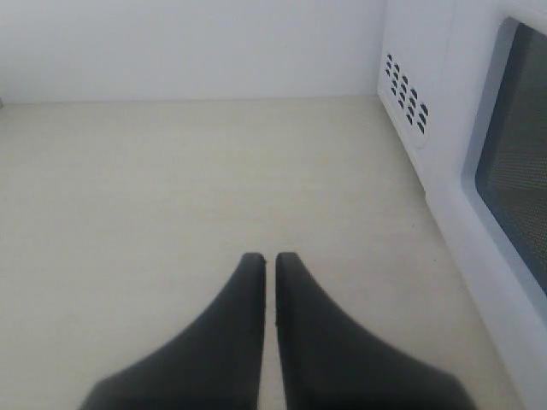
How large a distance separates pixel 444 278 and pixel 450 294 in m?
0.017

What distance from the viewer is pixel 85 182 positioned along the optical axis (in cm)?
47.2

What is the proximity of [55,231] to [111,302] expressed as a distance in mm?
118

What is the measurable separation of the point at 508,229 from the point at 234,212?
0.239 m

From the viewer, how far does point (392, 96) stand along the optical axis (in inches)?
20.81

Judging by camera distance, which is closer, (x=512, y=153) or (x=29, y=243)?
(x=512, y=153)

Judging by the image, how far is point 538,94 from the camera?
25.9 cm

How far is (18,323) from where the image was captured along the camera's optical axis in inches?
12.62

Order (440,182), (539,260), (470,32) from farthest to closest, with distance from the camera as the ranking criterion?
(440,182) > (470,32) > (539,260)

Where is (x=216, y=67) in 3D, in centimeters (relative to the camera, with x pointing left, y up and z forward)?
(8.0, 17.2, 60.9)

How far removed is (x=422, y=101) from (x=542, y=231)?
7.46 inches

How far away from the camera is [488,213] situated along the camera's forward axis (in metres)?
0.316

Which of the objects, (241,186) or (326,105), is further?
(326,105)

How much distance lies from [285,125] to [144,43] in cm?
22.8

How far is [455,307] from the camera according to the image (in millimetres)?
324

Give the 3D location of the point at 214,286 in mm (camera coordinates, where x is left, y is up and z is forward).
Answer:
(47, -82, 345)

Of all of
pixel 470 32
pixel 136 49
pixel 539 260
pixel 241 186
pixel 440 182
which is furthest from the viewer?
pixel 136 49

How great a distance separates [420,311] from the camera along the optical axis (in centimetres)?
32.1

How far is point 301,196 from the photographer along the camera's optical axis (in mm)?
442

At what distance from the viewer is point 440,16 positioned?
14.35 inches

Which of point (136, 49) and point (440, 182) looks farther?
point (136, 49)

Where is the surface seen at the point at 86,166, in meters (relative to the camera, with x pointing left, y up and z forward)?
(0.218, 0.022, 0.499)

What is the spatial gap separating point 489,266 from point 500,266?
11 millimetres
